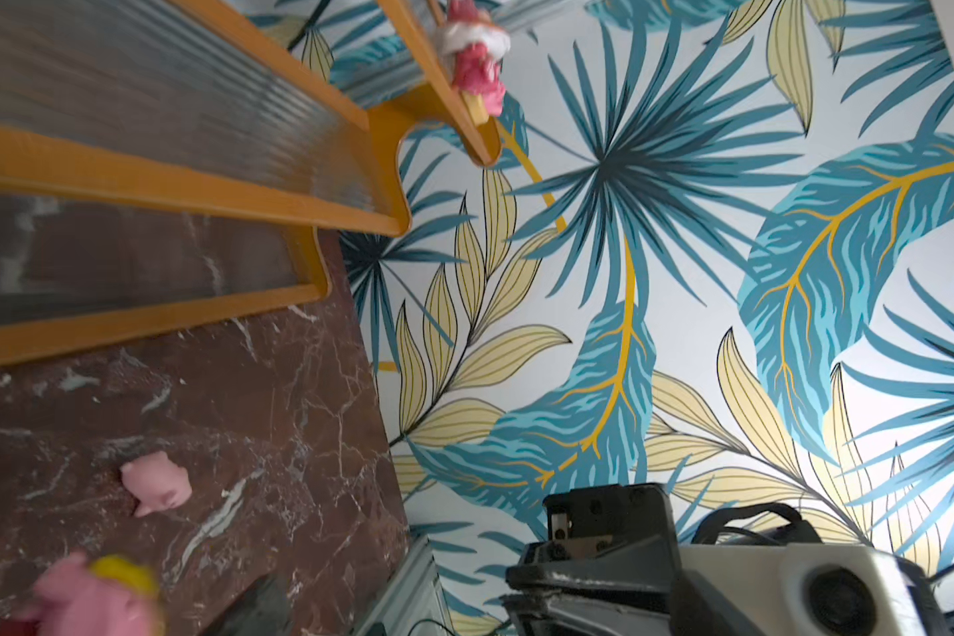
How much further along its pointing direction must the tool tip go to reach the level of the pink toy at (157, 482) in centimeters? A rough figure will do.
The pink toy at (157, 482): 18 cm.
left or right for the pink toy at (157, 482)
Hmm, left.
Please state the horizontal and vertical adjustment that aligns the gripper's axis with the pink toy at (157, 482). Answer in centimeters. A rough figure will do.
It's 23 cm left and 14 cm down in the gripper's frame.
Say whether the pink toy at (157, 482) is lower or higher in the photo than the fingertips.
In the photo, the pink toy at (157, 482) appears higher than the fingertips.
